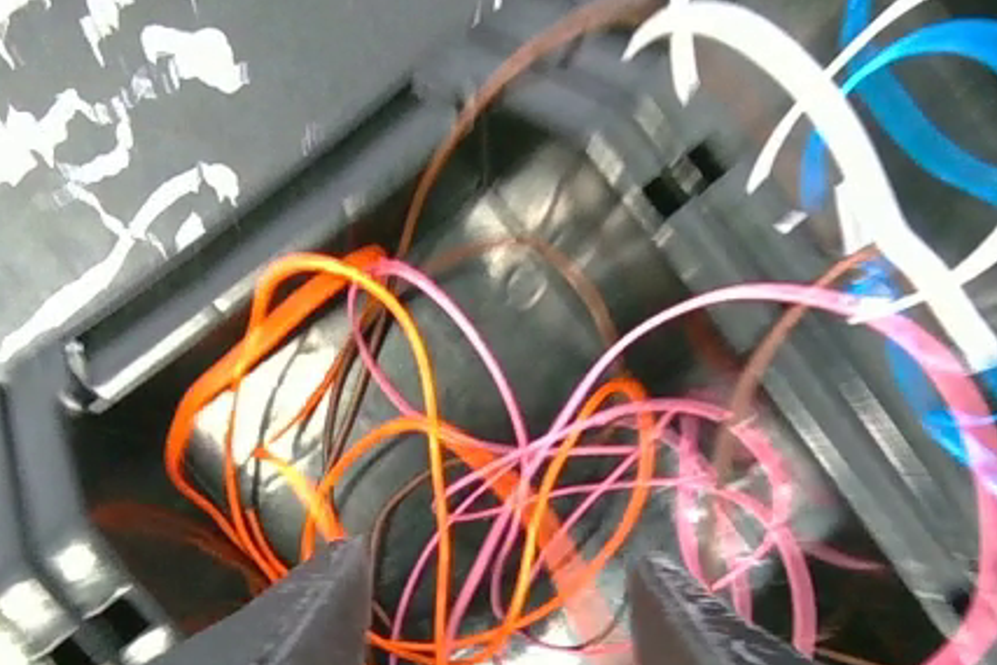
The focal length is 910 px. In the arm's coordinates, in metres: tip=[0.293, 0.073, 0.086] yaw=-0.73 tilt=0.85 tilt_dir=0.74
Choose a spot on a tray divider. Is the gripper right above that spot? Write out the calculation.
Tray divider: pixel (19, 516)
Going straight down, the gripper lands at: (469, 529)
Offset right in the image ≈ -0.080 m
Offset up in the image ≈ 0.008 m
Image right, in the arm's axes = (cos(yaw), sin(yaw)) = (cos(-0.73), sin(-0.73)) = (0.745, -0.667)
Image up, in the arm's axes = (-sin(yaw), cos(yaw)) = (0.667, 0.745)
Move = offset right × image right + offset up × image up = -0.080 × (0.745, -0.667) + 0.008 × (0.667, 0.745) = (-0.054, 0.059) m
New position = tip + move = (0.293, 0.073) + (-0.054, 0.059) = (0.239, 0.132) m
Distance to move = √((-0.054)² + 0.059²) = 0.080 m
Lined up (within 0.02 m)? 0.080 ≥ 0.02, so no
